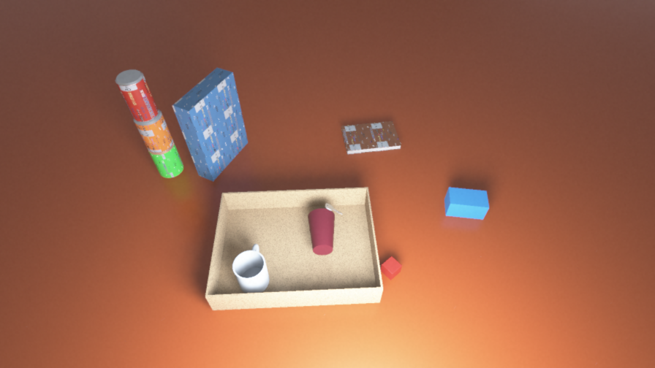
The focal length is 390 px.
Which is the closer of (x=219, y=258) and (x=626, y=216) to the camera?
(x=219, y=258)

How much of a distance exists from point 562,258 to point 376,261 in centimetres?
50.3

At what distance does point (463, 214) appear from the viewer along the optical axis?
3.583 feet

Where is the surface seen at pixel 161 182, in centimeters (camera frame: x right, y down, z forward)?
(-50.4, -0.3, 118.6)

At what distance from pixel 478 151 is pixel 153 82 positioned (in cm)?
123.0

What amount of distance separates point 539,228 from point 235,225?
840 millimetres

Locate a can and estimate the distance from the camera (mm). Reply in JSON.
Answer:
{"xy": [137, 95], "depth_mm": 968}

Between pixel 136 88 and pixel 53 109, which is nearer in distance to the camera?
pixel 136 88

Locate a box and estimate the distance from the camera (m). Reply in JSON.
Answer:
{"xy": [212, 123], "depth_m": 1.086}

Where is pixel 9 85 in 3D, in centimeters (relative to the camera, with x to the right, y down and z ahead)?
(-122.6, -37.9, 150.4)

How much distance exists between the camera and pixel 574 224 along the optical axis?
3.567 ft

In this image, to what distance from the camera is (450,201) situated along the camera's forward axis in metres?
1.07

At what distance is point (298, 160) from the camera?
1.25 meters

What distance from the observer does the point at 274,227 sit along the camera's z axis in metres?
1.08

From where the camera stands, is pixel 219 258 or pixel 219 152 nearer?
pixel 219 258

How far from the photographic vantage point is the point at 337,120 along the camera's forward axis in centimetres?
137.3

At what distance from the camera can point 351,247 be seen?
1.04 m

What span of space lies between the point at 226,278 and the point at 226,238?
4.70 inches

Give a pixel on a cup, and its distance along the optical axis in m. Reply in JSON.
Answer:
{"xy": [322, 231], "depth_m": 0.991}

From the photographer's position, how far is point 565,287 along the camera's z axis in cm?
96.6
